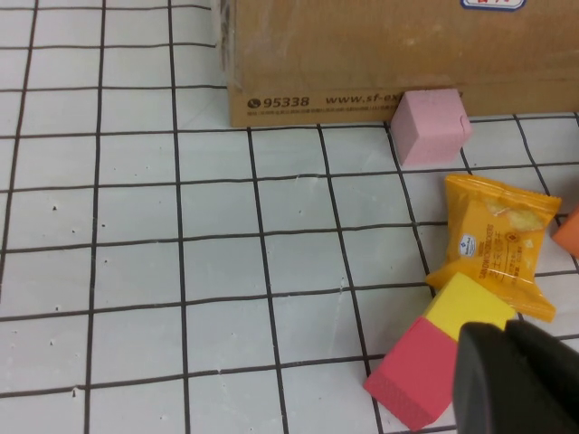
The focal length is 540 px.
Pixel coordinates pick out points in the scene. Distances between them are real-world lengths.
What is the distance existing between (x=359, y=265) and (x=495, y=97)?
0.164 meters

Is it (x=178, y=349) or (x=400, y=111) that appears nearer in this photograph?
(x=178, y=349)

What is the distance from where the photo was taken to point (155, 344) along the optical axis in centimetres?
30.3

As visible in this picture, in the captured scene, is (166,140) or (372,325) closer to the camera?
(372,325)

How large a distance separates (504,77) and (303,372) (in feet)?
0.780

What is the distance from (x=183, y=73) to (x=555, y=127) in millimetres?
285

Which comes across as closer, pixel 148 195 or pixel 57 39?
pixel 148 195

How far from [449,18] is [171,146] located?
0.629 ft

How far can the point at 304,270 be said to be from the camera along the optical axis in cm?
33.6

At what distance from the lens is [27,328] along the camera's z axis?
11.83 inches

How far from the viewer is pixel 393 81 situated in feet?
1.177

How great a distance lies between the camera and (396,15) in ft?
1.003

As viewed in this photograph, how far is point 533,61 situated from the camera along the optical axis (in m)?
0.360

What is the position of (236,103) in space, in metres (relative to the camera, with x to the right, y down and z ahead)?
(-0.033, -0.080, 0.360)

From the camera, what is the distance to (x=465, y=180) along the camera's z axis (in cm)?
35.8

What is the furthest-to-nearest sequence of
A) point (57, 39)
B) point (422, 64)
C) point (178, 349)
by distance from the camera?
point (57, 39) → point (422, 64) → point (178, 349)

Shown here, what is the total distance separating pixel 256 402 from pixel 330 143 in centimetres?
18.6

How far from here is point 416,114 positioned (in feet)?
1.185

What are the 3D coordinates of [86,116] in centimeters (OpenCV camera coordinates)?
(-13.8, -7.5, 37.8)

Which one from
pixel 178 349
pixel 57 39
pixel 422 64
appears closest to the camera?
pixel 178 349

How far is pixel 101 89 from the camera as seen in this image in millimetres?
392

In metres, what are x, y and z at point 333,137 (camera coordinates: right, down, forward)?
(0.034, -0.062, 0.391)

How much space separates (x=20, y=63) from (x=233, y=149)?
16.8 centimetres
